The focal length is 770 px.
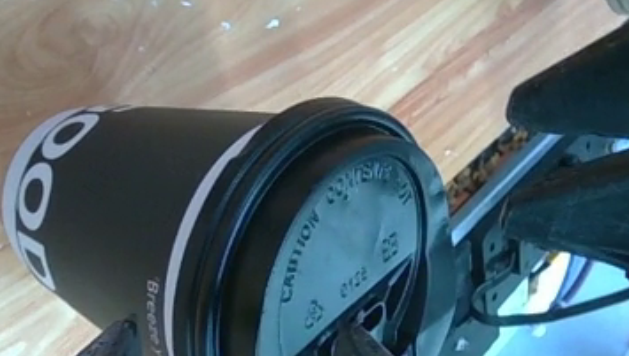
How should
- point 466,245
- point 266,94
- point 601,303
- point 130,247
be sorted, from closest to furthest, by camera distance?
point 130,247 < point 266,94 < point 466,245 < point 601,303

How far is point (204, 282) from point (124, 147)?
0.06 metres

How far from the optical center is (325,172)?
0.17m

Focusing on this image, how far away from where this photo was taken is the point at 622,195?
0.600ft

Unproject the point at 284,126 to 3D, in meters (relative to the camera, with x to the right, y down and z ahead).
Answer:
(-0.007, -0.011, 0.169)

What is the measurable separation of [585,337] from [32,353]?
57.0 centimetres

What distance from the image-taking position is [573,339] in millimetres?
673

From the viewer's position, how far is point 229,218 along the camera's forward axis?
0.16 metres

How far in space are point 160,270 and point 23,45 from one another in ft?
0.34

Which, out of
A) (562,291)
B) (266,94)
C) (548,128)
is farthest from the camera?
(562,291)

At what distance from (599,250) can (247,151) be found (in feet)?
0.31

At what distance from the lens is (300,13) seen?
32.3 centimetres

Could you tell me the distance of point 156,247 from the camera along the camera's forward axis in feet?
0.55

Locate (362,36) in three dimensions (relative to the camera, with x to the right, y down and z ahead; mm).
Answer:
(21, -64, 359)

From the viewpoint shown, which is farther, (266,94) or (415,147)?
(266,94)

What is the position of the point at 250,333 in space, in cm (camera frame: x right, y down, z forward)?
(-1.3, 3.2, 15.6)

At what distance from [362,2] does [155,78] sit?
12.1 centimetres

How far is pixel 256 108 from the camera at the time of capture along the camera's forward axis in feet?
1.03

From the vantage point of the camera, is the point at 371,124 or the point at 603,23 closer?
the point at 371,124

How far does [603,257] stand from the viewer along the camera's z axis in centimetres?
19.8

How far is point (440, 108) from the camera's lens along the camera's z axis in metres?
0.43

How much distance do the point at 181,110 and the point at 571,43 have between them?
400mm

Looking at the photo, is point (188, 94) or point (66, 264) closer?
point (66, 264)
